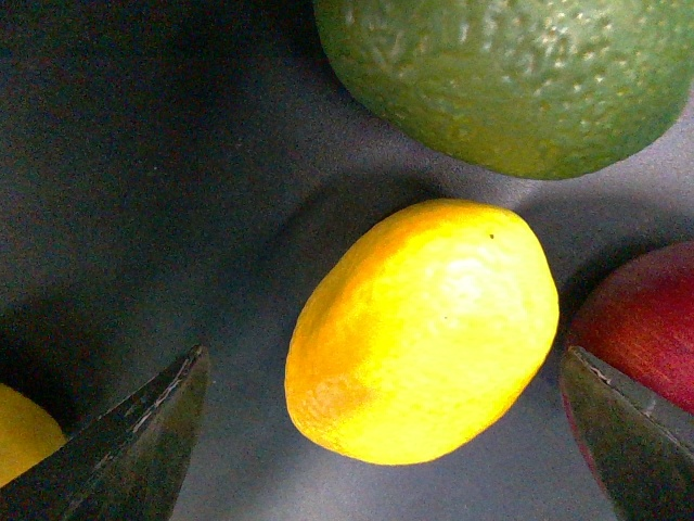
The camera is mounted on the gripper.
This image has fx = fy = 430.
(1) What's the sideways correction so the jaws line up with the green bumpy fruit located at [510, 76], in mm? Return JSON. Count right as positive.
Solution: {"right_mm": 19}
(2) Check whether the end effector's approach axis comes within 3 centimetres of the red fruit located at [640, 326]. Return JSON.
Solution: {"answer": false}
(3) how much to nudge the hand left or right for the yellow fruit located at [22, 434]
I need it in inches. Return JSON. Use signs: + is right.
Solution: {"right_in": -4.4}
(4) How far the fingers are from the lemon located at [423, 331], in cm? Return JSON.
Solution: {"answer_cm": 1.4}
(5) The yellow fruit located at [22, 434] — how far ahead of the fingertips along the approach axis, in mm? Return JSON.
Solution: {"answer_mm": 16}
